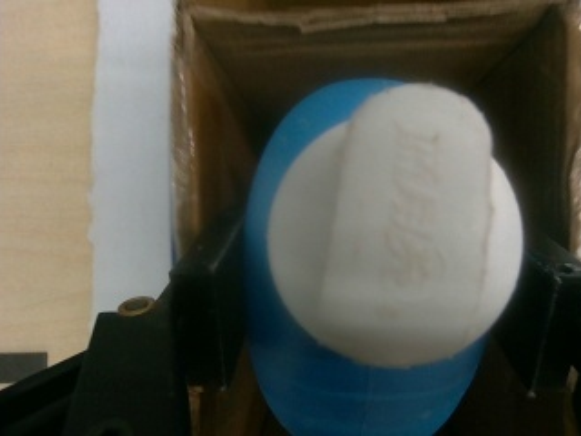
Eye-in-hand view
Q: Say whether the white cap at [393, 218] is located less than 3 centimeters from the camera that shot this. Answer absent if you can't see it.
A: No.
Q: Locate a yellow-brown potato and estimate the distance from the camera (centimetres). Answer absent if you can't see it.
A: absent
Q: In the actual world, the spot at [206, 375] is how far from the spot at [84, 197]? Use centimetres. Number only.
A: 24.2
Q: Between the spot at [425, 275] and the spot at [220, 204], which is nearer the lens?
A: spot at [425, 275]
